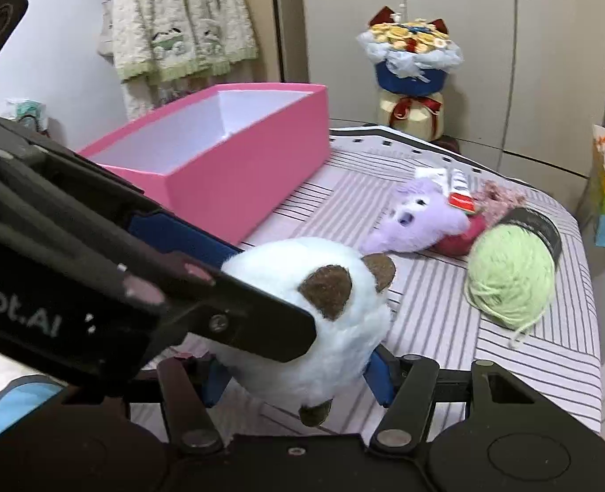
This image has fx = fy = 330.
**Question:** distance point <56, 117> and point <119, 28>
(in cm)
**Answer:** 69.0 centimetres

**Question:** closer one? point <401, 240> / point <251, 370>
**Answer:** point <251, 370>

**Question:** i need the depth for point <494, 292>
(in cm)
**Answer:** 22.6 centimetres

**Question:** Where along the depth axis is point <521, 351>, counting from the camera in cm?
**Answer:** 21.8 centimetres

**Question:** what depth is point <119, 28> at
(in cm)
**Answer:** 79.4 centimetres

